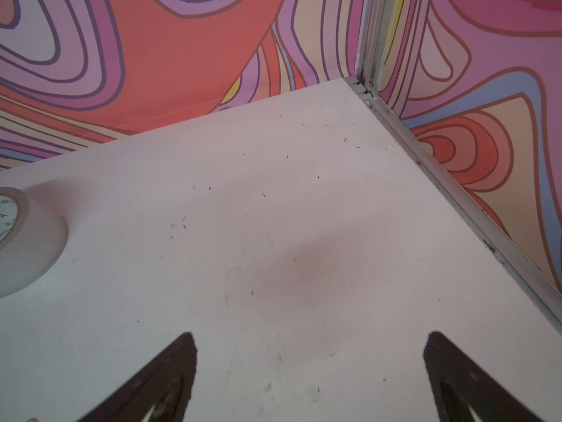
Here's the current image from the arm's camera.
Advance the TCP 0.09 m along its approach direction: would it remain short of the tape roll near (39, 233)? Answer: Yes.
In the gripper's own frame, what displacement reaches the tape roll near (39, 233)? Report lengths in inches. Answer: 11.2 in left; 1.5 in down; 5.5 in forward.
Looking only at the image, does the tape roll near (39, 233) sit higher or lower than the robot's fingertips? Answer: Higher.
